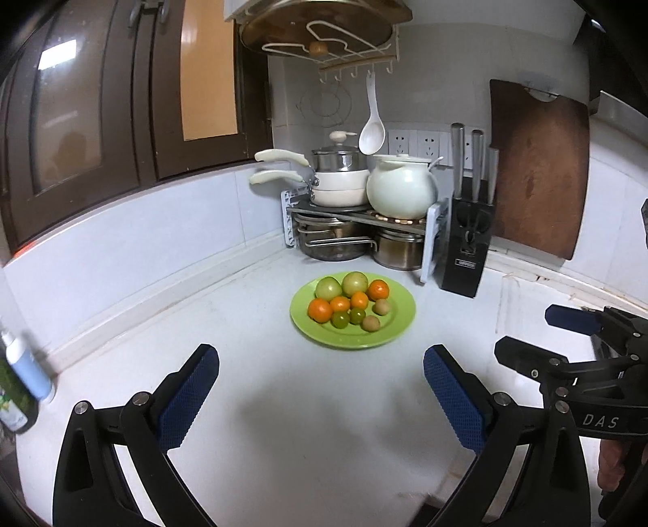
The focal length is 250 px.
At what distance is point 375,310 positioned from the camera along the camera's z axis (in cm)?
42.4

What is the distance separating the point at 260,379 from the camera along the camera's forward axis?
0.32 meters

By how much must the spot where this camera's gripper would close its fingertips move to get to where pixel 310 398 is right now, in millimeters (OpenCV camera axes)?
(-13, 122, 159)

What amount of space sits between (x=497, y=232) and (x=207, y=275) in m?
0.71

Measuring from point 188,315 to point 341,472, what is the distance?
1.325 feet

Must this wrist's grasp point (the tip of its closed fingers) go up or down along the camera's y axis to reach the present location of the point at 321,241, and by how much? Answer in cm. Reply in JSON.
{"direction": "up", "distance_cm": 11.2}

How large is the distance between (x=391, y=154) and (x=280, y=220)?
0.37 meters

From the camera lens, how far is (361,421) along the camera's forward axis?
0.25m

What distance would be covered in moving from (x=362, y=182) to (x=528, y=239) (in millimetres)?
439

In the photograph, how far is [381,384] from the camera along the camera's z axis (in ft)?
0.99

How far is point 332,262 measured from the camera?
62.8 centimetres

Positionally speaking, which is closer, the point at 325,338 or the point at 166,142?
the point at 325,338

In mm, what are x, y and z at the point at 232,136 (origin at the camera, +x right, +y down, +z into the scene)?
(-235, -366, 558)

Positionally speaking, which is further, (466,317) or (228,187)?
(228,187)

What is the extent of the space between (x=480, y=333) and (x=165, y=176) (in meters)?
0.72

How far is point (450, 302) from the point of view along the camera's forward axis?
44.4 centimetres

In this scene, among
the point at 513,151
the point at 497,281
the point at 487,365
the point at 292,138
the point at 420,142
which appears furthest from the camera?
the point at 292,138

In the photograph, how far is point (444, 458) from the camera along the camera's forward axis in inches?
7.55

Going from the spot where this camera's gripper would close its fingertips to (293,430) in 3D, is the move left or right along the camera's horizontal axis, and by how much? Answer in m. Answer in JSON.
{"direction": "left", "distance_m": 0.032}

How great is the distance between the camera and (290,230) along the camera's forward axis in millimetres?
686

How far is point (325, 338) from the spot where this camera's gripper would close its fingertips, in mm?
241

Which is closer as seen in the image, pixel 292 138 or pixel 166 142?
pixel 166 142

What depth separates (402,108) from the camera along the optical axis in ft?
1.74

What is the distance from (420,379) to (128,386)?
17.66 inches

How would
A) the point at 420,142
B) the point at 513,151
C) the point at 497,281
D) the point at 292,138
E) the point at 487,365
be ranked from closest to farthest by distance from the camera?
the point at 487,365, the point at 513,151, the point at 497,281, the point at 420,142, the point at 292,138

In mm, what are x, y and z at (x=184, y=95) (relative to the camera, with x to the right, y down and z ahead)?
(-332, -434, 416)

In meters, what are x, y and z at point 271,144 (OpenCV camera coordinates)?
(-0.148, -0.389, 0.664)
